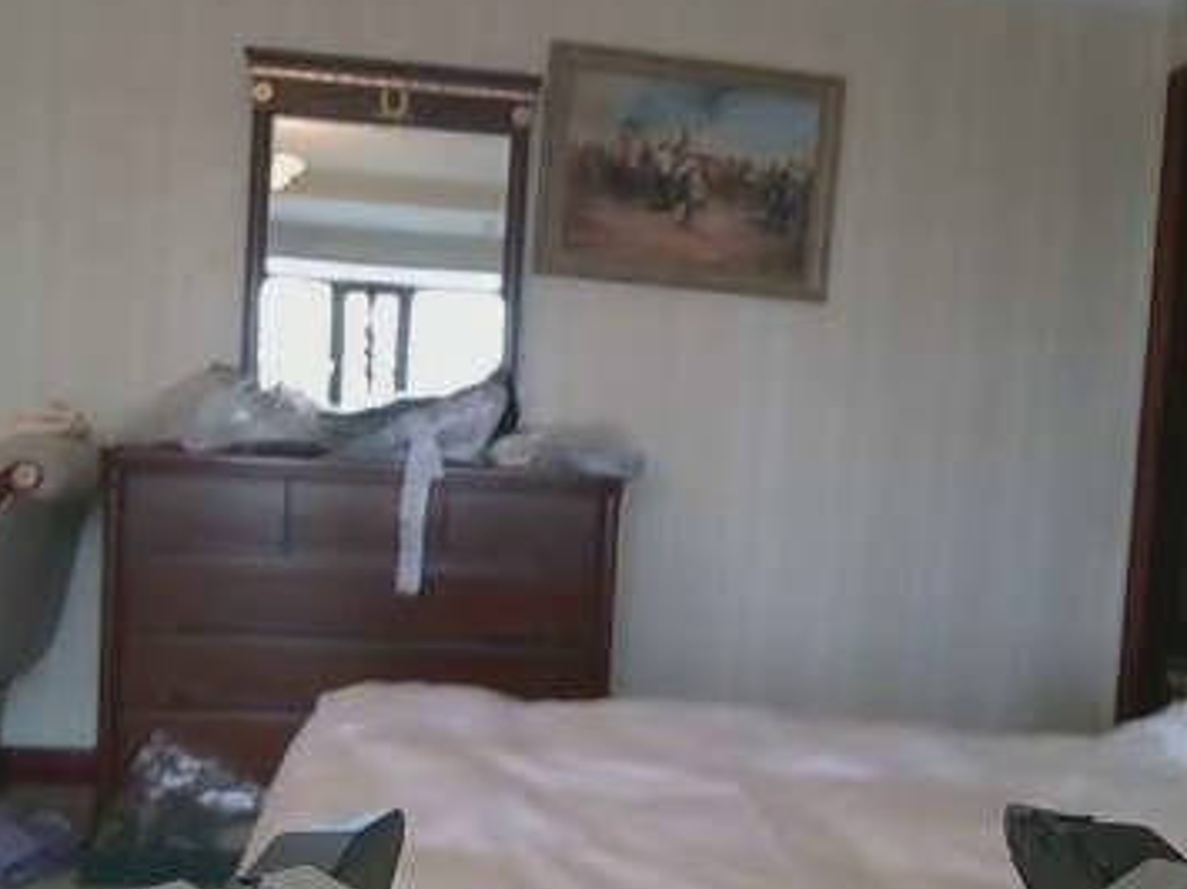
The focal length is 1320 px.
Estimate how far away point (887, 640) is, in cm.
377.8
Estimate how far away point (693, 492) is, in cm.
366.3
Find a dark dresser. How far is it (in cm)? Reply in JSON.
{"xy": [249, 566], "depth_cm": 299.6}
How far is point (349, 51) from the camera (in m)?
3.431
